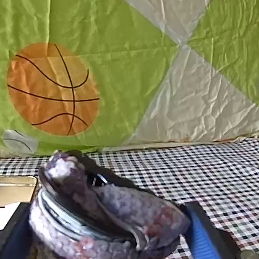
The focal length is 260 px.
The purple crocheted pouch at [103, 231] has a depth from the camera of 9 centimeters.
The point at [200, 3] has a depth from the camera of 45 centimeters.
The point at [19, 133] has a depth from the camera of 42 centimeters.
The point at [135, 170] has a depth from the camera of 42 centimeters.
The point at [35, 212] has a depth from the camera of 9 centimeters.
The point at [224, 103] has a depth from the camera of 53 centimeters.
